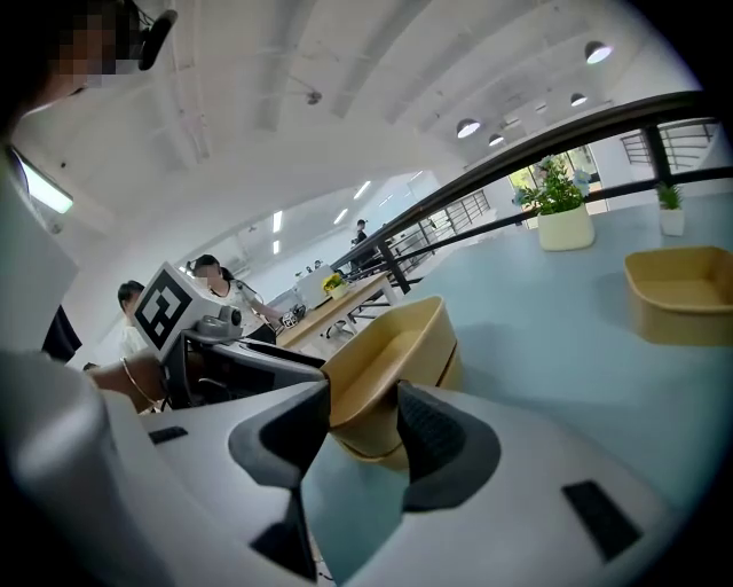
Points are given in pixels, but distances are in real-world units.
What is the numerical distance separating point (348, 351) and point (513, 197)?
685.6 centimetres

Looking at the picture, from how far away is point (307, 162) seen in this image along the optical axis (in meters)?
2.235

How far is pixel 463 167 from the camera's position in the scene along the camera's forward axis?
4.649 metres

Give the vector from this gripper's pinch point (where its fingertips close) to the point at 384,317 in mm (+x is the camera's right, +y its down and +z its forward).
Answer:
(29, -29, 94)

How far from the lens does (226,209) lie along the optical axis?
5.600 ft

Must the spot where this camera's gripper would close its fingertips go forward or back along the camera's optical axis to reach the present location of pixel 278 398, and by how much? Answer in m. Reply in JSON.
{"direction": "back", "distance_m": 0.039}

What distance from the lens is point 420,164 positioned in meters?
3.595

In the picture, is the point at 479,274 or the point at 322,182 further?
the point at 322,182

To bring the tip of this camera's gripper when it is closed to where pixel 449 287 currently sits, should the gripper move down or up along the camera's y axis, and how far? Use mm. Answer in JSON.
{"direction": "up", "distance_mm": 75}

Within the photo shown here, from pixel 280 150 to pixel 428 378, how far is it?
10.632ft

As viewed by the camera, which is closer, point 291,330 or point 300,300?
point 291,330

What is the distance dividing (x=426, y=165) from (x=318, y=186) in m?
3.128

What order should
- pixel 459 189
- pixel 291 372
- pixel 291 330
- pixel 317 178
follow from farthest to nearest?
pixel 317 178, pixel 291 330, pixel 459 189, pixel 291 372

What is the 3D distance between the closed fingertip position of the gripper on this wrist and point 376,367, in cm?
7.0

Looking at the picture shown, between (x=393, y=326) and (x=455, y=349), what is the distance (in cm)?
7.8

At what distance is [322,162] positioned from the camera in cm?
236.3

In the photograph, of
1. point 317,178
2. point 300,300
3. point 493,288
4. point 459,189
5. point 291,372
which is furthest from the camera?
point 317,178

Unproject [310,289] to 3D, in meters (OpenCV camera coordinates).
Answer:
(-0.405, -0.049, 1.255)

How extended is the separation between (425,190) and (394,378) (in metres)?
5.810

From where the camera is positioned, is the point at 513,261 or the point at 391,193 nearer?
the point at 513,261

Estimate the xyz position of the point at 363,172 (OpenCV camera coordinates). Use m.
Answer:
(-0.033, -2.270, 2.785)

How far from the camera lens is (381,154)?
9.764 feet

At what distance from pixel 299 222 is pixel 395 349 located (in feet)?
16.799

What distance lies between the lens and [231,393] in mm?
111

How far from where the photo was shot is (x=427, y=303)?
0.166 m

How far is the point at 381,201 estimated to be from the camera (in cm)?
525.3

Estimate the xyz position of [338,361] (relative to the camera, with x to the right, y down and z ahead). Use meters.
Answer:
(-0.027, 0.065, 0.163)
